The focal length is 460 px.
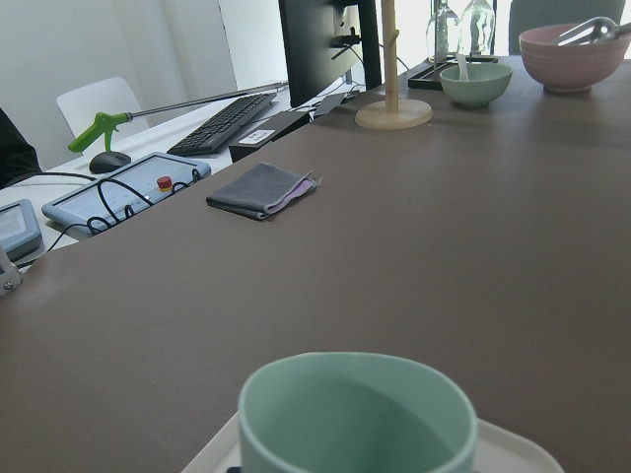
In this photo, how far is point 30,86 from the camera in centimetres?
231.5

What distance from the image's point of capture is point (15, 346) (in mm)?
465

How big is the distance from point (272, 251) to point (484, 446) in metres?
0.320

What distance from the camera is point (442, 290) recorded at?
1.490ft

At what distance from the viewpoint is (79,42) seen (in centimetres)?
244.4

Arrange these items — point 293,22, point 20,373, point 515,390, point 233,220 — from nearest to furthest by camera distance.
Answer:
point 515,390 → point 20,373 → point 233,220 → point 293,22

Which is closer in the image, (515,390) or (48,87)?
(515,390)

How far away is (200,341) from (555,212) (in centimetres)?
42.9

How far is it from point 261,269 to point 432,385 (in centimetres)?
37.8

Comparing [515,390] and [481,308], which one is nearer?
[515,390]

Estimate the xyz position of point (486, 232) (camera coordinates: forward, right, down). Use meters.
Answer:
(0.530, 0.197, -0.008)

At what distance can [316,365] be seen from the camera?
0.175 meters

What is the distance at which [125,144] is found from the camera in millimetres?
1347

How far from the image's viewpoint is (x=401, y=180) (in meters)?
0.670

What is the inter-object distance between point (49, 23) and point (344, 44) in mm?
1965

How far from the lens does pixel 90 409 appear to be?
0.385 metres

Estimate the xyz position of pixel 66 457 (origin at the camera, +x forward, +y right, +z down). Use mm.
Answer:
(347, -190, 166)

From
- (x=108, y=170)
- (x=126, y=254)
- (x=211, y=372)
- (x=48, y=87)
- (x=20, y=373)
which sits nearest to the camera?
(x=211, y=372)

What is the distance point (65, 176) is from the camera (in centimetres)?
117.1

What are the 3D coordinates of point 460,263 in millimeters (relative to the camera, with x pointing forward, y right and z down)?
(487, 154, 26)

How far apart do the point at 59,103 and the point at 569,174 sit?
202.1 centimetres

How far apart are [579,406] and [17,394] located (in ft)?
1.521
